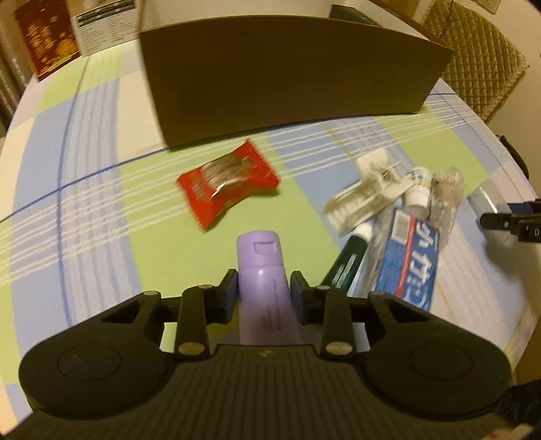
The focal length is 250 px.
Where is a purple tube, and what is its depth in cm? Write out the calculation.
Pixel: (267, 318)
Endpoints: (239, 289), (288, 287)
Apparent size = √((288 − 239)² + (289 − 287)²) = 49 px
Physical size ≈ 2.6 cm
Distance from the camera = focal length × physical size ÷ apparent size = 250 × 2.6 ÷ 49 = 13.3 cm
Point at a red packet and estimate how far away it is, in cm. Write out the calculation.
Pixel: (216, 185)
Endpoints: (188, 204), (264, 160)
Apparent size = √((264 − 188)² + (204 − 160)²) = 88 px
Physical size ≈ 6.8 cm
Distance from the camera = focal length × physical size ÷ apparent size = 250 × 6.8 ÷ 88 = 19.3 cm
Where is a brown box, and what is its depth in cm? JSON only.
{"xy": [228, 67], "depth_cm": 16.3}
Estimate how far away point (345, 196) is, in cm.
17.9
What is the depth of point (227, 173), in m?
0.181
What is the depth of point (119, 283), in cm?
15.8
